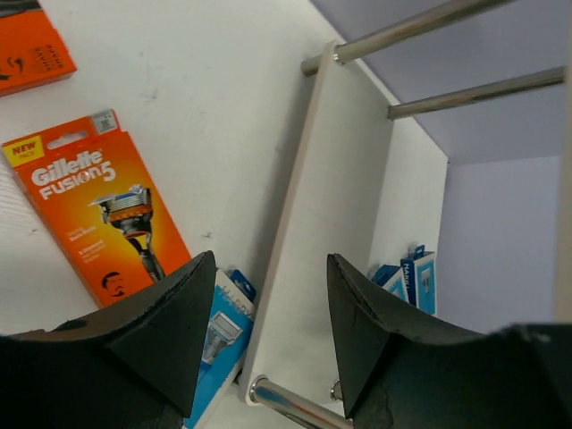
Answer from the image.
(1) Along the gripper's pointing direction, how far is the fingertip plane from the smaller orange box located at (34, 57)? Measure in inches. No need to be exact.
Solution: Roughly 8 inches.
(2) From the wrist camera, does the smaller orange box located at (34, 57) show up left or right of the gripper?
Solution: Left, as far as I can tell.
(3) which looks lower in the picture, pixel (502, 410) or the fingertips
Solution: In the picture, pixel (502, 410) appears lower than the fingertips.
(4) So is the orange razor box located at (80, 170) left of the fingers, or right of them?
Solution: The answer is left.
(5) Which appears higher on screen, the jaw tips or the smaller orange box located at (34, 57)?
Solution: The smaller orange box located at (34, 57) is higher in the photo.
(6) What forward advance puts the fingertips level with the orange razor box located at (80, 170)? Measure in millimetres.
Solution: About 146 millimetres.
